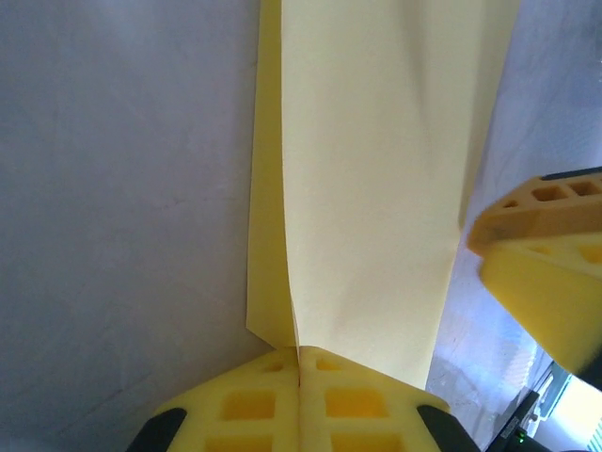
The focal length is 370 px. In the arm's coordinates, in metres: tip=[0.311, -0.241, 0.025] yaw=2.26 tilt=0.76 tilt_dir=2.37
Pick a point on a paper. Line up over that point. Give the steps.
Paper: pixel (367, 187)
Where the gripper would land: (283, 355)
Offset right in the picture ≈ 0.028 m
Offset up in the picture ≈ 0.040 m
Picture right, in the arm's axes = (cos(yaw), sin(yaw)) = (cos(2.26), sin(2.26)) = (-0.636, 0.772)
Picture up, in the arm's axes = (-sin(yaw), cos(yaw)) = (-0.772, -0.636)
Move = offset right · picture right + offset up · picture up = 0.028 · (-0.636, 0.772) + 0.040 · (-0.772, -0.636) = (-0.049, -0.004) m
Goal = tip + move = (0.311, -0.241) + (-0.049, -0.004) = (0.262, -0.245) m
Length of the move = √((-0.049)² + (-0.004)²) = 0.049 m
Already lined up (within 0.02 m)? 0.049 ≥ 0.02, so no
